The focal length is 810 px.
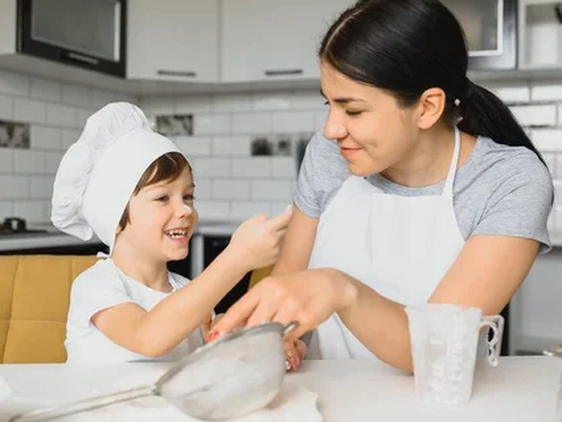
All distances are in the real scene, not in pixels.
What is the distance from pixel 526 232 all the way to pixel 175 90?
3082 millimetres

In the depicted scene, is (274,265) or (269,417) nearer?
(269,417)

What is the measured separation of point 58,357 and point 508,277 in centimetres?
84

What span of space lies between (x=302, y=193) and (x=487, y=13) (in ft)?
7.09

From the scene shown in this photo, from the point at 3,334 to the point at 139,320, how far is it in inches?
16.9

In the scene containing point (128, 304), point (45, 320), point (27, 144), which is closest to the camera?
point (128, 304)

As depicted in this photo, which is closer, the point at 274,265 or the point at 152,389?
the point at 152,389

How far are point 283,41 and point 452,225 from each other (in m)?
2.45

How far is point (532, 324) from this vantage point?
367 centimetres

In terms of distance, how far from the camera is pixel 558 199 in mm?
3753

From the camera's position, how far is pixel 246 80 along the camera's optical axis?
3841mm

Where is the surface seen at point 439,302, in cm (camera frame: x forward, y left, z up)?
(123, -24, -14)

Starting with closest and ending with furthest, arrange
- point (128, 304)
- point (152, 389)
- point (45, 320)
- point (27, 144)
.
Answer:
1. point (152, 389)
2. point (128, 304)
3. point (45, 320)
4. point (27, 144)

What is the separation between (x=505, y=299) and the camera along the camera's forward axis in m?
1.29

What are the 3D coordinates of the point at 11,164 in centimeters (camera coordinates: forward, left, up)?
(341, 115, 20)

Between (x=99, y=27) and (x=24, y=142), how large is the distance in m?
0.60

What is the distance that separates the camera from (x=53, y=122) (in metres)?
3.67

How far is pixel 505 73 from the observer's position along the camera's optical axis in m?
3.55

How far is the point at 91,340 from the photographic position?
1314mm

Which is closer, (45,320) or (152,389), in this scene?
(152,389)

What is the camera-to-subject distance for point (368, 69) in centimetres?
136

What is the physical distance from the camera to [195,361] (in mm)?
816

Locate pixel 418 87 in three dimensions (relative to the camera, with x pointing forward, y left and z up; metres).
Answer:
(1.40, -0.24, 0.21)
